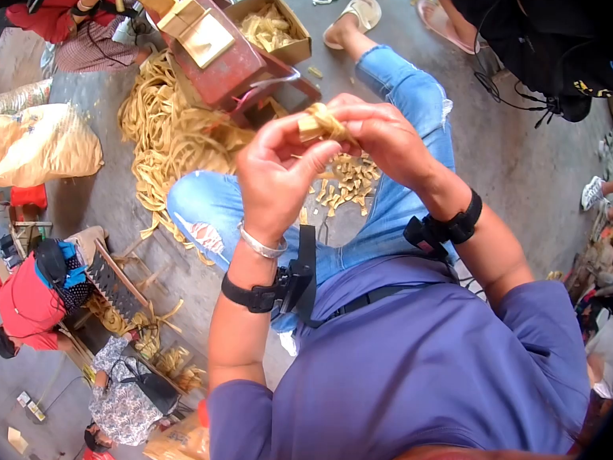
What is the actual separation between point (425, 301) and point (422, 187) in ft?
0.392

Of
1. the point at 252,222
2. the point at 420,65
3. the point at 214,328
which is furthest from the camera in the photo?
the point at 420,65

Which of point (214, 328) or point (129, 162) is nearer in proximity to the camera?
point (214, 328)

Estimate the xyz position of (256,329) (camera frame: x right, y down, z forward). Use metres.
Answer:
(-0.059, 0.120, 0.271)

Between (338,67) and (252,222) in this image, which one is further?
(338,67)

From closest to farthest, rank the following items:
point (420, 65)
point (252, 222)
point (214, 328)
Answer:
1. point (252, 222)
2. point (214, 328)
3. point (420, 65)

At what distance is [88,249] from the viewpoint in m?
0.856

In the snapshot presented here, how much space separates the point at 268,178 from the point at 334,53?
708 millimetres

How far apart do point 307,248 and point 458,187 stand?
287 millimetres

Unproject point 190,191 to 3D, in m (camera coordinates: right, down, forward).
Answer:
(-0.182, -0.061, 0.351)

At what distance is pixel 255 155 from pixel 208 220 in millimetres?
197

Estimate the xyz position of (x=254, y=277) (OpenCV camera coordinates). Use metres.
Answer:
(-0.053, 0.049, 0.245)

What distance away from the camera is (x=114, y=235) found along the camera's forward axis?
1.023 metres

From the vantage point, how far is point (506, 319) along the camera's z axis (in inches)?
7.17

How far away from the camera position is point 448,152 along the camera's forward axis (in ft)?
1.239

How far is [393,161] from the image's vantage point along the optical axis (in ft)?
0.700

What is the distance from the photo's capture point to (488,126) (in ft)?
2.147

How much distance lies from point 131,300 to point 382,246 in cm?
89.1

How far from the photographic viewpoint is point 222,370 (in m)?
0.263

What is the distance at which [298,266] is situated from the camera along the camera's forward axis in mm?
302

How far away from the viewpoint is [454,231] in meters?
0.244

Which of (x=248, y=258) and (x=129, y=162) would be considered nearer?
(x=248, y=258)

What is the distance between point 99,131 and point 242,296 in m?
1.279
